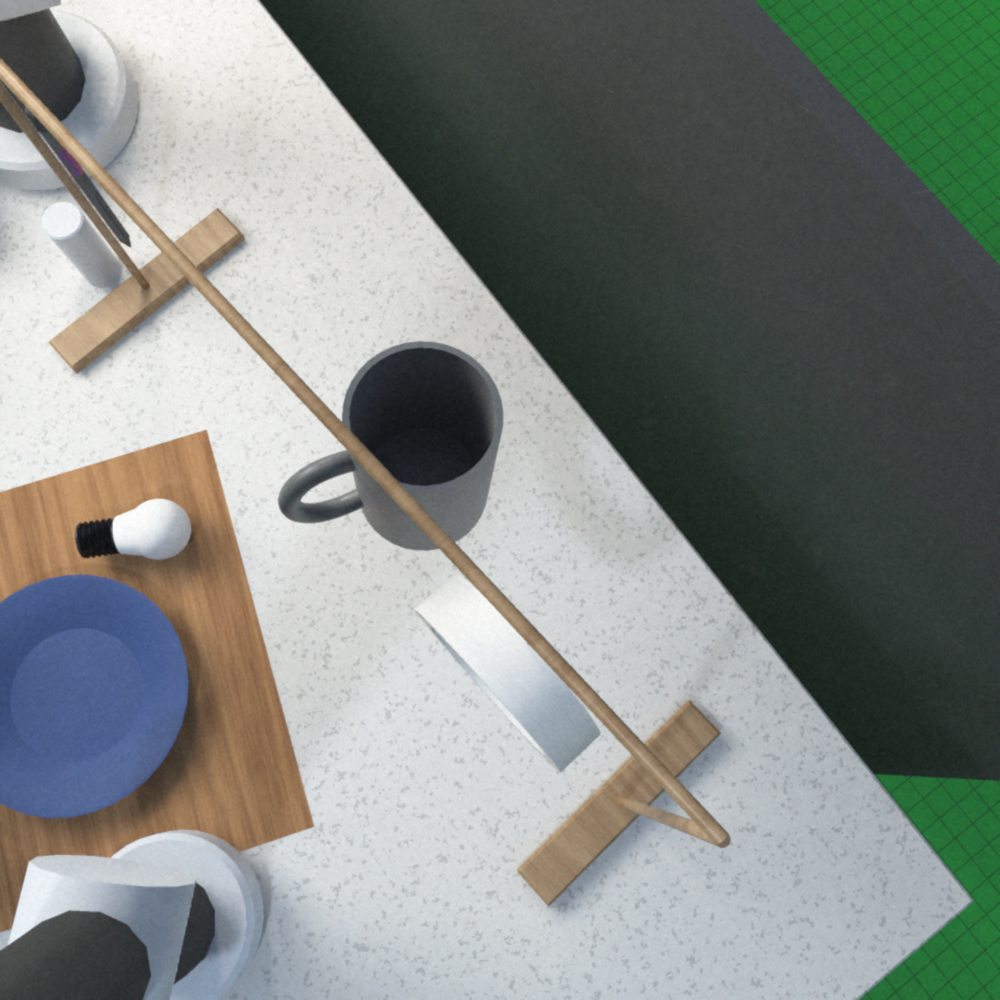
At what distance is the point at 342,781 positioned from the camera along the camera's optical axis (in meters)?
0.695

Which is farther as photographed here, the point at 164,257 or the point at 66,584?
the point at 164,257

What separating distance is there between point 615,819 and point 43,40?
2.149 ft

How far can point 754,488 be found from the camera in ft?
3.121

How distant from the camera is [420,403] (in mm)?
507

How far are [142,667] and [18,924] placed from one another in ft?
0.719

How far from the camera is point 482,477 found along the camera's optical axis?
1.466ft

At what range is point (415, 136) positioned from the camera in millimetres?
1182

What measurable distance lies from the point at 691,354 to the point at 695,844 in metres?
0.407

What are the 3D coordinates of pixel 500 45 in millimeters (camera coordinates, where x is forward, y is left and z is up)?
(835, 0, 366)

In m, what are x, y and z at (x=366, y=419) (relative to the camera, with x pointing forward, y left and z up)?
(0.484, 0.062, 0.038)

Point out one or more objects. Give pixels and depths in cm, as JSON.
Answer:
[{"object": "cylinder", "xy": [81, 244], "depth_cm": 71.8}]

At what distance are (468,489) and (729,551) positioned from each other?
734 millimetres

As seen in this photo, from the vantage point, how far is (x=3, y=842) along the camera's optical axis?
684mm

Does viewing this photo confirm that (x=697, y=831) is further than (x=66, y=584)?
No

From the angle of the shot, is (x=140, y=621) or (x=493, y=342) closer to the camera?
(x=140, y=621)

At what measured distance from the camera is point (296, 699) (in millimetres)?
708

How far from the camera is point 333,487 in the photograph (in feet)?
2.438
